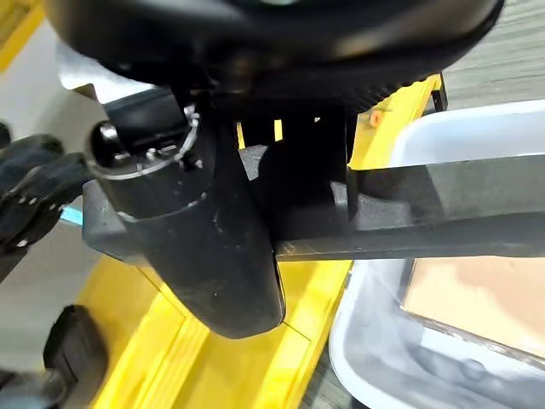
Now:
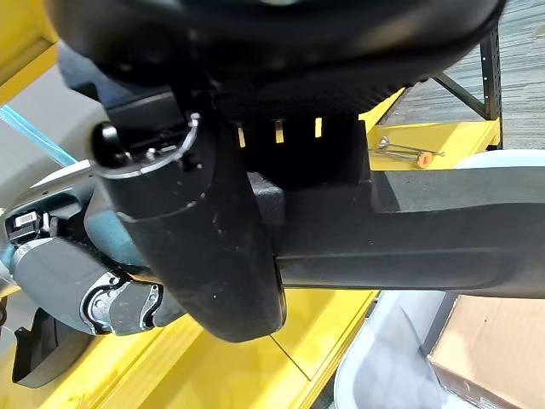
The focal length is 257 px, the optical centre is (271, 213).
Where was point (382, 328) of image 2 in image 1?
[361, 293]
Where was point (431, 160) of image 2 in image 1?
[381, 119]
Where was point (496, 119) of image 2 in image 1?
hidden
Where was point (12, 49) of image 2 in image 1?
out of view
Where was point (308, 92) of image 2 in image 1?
on the gripper
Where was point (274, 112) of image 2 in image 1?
on the gripper
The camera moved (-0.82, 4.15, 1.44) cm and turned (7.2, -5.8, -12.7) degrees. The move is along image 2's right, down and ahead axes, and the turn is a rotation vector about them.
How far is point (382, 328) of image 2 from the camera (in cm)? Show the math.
Match in image 1: (361, 293)
Lens distortion: small
Corrected for the turn = (361, 293) rotated by (-7.2, 5.8, 12.7) degrees = (371, 357)
Shift in y = 357 - 328 = 29 px
Pixels from centre = 357 - 213 = 144 px
Depth = (focal length * move down - pixels from centre * move ahead) / shift = (257 * 4.15 - 144 * 1.44) / 29 = (1066.55 - 207.36) / 29 = 859.19 / 29 = 29.6 cm
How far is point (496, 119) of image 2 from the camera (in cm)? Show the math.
Match in image 1: hidden, so can't triangulate
Depth by eye: about 68.8 cm
